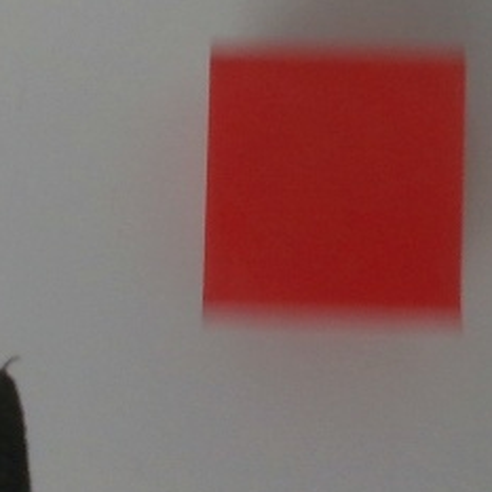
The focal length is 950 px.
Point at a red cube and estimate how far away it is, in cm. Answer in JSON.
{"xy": [336, 119], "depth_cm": 18.4}
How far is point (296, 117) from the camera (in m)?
0.18
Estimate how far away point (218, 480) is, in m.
0.24
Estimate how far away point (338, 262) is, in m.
0.18
